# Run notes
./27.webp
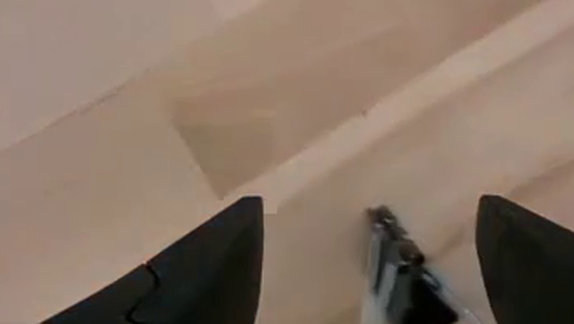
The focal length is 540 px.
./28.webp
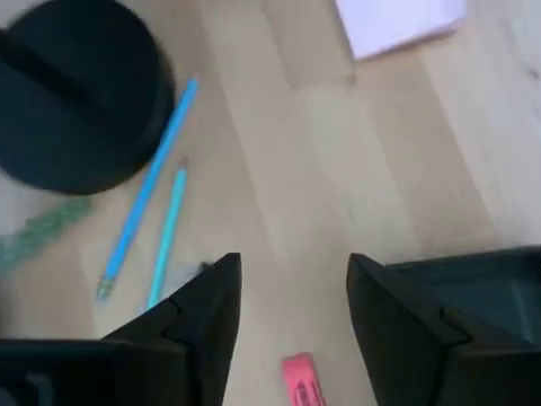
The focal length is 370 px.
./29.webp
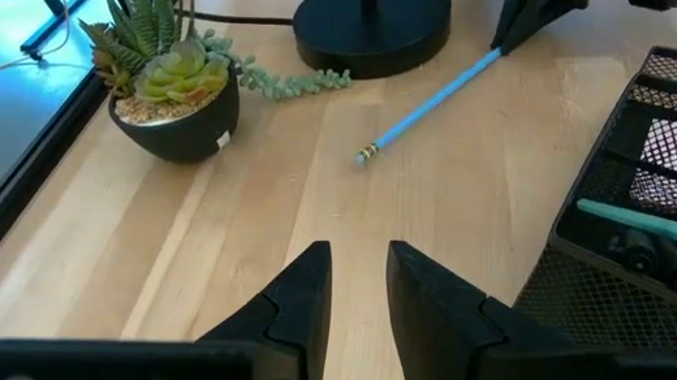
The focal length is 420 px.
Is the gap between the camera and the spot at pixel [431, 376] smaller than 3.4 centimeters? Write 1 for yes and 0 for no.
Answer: 0
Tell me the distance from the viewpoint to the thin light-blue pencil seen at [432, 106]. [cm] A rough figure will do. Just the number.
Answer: 35
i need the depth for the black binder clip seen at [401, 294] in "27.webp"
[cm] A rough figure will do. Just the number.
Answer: 15
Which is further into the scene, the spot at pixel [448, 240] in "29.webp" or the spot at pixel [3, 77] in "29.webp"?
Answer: spot at pixel [3, 77] in "29.webp"
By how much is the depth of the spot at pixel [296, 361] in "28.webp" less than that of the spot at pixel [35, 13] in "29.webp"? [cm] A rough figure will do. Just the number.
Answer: 242
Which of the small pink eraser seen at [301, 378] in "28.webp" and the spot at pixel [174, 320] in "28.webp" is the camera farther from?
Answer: small pink eraser seen at [301, 378] in "28.webp"
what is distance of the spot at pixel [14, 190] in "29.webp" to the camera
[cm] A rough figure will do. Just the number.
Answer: 34
